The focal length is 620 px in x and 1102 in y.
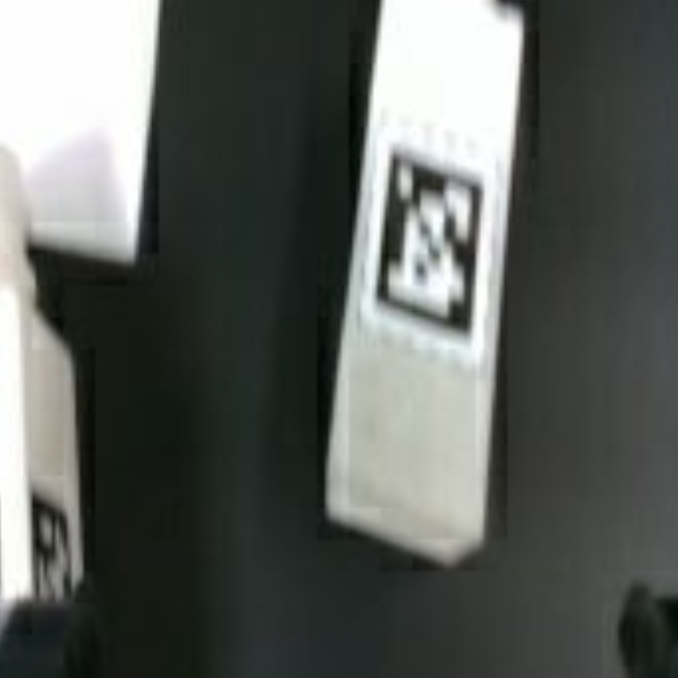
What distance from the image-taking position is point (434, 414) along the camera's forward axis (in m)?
0.12

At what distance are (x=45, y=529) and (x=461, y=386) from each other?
0.09 metres

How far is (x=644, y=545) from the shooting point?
152mm

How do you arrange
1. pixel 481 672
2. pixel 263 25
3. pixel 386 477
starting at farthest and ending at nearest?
pixel 263 25, pixel 481 672, pixel 386 477

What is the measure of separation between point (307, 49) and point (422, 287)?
62 millimetres

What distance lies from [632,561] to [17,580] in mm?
134

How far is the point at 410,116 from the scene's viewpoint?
0.440 feet

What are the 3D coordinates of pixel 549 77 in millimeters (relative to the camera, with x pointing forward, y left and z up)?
(170, -57, 40)

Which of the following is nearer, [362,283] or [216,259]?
[362,283]

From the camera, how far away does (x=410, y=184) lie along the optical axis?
13.2 centimetres

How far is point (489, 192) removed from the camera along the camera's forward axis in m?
0.13

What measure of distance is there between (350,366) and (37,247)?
87 millimetres

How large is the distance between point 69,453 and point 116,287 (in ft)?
0.09

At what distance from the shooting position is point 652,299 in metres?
0.16

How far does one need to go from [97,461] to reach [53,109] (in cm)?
5.5

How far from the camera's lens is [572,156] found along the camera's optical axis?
167mm

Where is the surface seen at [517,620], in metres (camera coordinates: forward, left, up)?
(0.148, -0.042, -0.037)

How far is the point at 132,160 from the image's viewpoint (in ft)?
0.53

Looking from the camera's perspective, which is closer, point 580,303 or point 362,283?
point 362,283

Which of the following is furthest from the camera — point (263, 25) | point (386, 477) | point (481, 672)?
point (263, 25)

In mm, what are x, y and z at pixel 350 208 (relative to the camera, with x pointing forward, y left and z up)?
(163, -3, 19)

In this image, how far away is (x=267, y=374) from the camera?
0.15 m

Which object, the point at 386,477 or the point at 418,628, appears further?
the point at 418,628
